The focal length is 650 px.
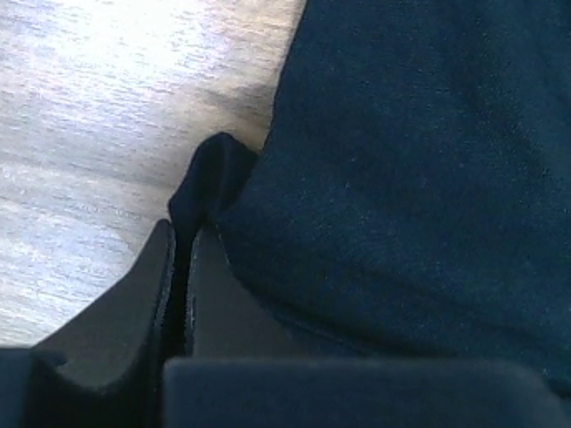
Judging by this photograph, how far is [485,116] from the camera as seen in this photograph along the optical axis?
14.3 centimetres

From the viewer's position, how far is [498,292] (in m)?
0.152

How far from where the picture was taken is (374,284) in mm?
153

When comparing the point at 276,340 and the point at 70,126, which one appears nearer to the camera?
the point at 276,340

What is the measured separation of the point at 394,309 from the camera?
0.510ft

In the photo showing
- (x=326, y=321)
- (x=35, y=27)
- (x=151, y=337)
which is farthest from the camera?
(x=326, y=321)

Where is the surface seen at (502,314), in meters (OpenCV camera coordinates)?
(0.048, 0.022, 0.154)

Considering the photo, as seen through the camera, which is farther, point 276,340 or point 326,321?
point 326,321

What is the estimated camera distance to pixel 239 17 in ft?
0.455

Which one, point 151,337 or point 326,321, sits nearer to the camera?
point 151,337

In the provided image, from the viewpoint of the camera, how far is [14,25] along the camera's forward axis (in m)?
0.136

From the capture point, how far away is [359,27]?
139 millimetres

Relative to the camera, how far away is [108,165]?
0.482 ft

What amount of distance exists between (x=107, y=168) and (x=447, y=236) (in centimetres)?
7.8

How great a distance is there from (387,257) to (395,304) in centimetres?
1.2

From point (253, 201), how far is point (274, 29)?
0.126 ft

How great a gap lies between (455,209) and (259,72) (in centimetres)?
5.3

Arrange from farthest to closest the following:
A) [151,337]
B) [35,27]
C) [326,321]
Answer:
[326,321] → [35,27] → [151,337]

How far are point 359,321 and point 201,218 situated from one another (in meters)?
0.044

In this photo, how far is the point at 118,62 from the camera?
5.51 inches

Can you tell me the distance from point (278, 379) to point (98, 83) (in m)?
0.121

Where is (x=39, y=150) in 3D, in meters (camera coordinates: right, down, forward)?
(-0.057, -0.015, 0.145)

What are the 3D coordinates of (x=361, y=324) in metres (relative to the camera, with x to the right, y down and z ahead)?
(0.017, 0.025, 0.157)
